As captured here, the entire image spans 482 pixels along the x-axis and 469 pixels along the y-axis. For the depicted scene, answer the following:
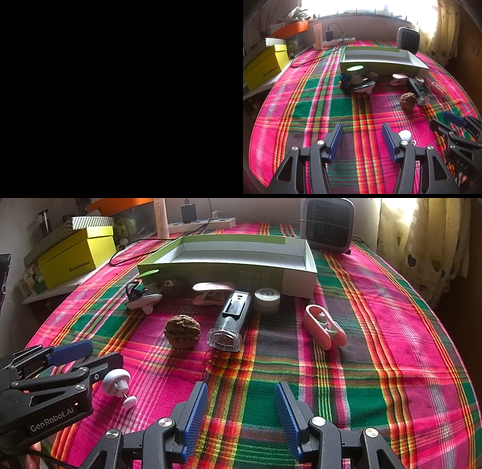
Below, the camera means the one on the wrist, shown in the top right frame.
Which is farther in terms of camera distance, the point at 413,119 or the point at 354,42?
the point at 354,42

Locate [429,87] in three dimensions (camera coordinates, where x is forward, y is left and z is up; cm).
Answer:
(19.8, -17.8, 3.8)

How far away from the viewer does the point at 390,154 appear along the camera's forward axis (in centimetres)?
7.5

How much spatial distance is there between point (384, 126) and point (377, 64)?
0.138 m

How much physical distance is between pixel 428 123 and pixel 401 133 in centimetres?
7.4

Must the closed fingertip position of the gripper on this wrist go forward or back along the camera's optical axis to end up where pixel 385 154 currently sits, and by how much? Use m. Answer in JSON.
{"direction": "back", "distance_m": 0.030}

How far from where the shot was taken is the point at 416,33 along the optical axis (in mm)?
287

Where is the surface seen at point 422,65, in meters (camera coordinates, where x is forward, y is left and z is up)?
(0.225, -0.185, 0.111)

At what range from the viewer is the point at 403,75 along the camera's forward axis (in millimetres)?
187

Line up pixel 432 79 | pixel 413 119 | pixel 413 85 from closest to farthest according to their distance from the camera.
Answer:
pixel 413 119 < pixel 413 85 < pixel 432 79

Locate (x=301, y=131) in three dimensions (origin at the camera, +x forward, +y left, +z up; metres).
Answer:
(0.115, 0.095, -0.047)

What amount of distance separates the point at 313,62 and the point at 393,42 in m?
0.604

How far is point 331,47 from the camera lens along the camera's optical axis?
410 mm

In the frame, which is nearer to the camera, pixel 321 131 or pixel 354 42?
pixel 321 131

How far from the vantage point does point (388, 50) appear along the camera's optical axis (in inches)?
11.54

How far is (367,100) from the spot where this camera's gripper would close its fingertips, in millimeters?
47

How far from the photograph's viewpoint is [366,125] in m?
0.129

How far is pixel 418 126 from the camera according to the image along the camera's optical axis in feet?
0.411

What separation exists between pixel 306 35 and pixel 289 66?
1.250 feet

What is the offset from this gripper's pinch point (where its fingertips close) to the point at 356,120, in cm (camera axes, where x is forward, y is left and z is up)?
(0.4, 0.9, 0.7)

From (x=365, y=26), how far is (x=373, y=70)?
569 mm

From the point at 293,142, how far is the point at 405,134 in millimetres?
158

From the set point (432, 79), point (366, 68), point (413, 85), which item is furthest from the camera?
point (432, 79)

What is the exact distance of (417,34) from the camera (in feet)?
0.942

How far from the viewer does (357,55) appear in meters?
0.301

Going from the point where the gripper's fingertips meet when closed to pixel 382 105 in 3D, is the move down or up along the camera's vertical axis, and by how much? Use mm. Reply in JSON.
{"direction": "up", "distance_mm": 28}
